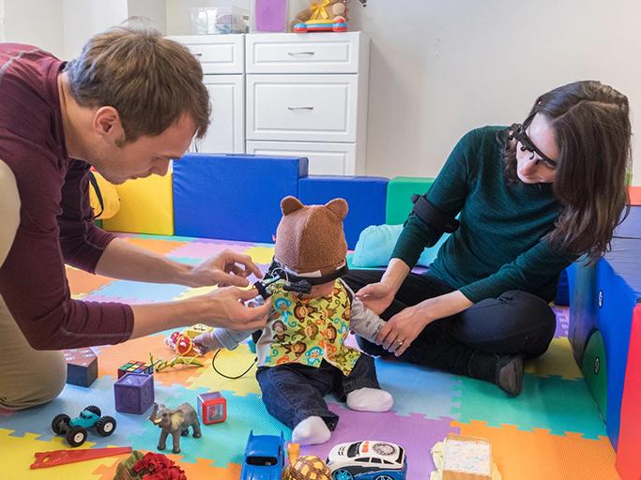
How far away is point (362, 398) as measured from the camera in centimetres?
121

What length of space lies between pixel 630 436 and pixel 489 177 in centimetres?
63

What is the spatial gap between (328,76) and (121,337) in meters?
2.37

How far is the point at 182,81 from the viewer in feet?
2.70

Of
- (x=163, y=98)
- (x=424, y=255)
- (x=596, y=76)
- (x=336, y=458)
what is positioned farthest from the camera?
(x=596, y=76)

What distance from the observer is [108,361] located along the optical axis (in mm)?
1410

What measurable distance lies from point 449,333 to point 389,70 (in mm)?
2210

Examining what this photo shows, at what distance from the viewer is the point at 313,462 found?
915mm

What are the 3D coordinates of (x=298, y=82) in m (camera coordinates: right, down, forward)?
(-0.11, -0.80, 3.13)

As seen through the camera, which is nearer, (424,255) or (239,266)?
(239,266)

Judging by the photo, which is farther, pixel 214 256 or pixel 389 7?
pixel 389 7

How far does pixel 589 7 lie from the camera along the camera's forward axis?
2974mm

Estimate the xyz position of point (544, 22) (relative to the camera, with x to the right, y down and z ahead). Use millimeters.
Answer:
(1109, -1079, 3043)

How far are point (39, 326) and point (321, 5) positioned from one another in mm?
2653

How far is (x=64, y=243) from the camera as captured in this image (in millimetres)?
1166

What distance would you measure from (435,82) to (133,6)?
1.67 m

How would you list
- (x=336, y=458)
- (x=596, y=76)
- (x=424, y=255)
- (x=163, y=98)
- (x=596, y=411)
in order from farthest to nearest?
(x=596, y=76) → (x=424, y=255) → (x=596, y=411) → (x=336, y=458) → (x=163, y=98)

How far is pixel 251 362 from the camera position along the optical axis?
1.41 m

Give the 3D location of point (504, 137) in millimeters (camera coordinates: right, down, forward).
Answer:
(408, -228, 1365)

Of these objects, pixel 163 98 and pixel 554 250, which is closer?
pixel 163 98

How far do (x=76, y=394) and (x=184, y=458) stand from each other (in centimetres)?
35

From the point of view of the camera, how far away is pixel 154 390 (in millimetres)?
1258

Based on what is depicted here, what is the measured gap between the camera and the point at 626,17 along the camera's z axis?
293 cm
